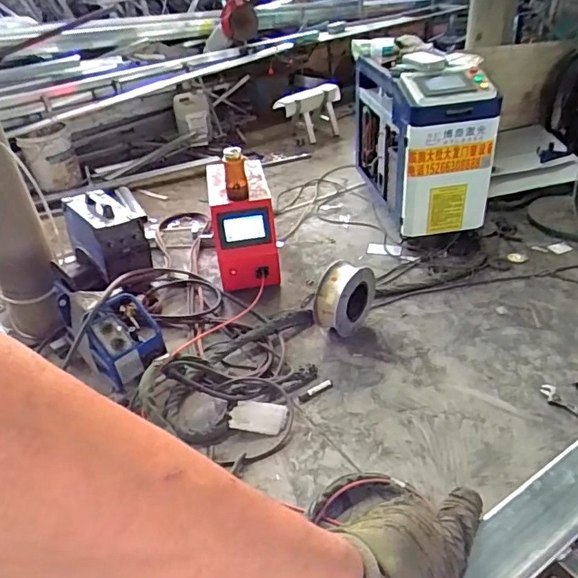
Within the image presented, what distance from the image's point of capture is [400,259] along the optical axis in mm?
2217

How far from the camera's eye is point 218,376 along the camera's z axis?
1.647m

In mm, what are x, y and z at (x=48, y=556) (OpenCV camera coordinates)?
(-101, 112, 212)

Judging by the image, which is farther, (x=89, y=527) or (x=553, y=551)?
(x=553, y=551)

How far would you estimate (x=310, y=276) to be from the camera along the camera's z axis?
2.185m

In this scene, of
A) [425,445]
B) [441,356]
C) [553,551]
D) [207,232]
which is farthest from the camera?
[207,232]

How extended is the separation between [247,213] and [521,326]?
1.120 meters

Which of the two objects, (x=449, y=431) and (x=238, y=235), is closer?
(x=449, y=431)

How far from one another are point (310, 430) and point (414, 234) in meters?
1.088

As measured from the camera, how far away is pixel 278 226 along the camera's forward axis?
2.657m

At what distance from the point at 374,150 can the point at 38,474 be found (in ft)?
8.199

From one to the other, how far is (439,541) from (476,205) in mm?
2006

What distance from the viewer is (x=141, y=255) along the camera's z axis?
2.148 metres

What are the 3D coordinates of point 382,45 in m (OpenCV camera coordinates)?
(0.446, -1.159, 2.416)

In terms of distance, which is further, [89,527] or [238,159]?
[238,159]

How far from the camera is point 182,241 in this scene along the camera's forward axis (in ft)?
8.226

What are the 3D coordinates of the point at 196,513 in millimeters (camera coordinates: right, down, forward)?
(-45, 109, 246)

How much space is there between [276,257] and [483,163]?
0.930m

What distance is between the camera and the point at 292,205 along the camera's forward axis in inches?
108.44

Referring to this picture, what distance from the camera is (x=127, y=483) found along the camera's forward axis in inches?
8.58

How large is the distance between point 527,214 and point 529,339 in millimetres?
903

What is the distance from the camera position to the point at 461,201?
2.144 metres

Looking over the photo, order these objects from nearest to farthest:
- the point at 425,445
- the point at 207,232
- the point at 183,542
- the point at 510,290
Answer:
the point at 183,542
the point at 425,445
the point at 510,290
the point at 207,232
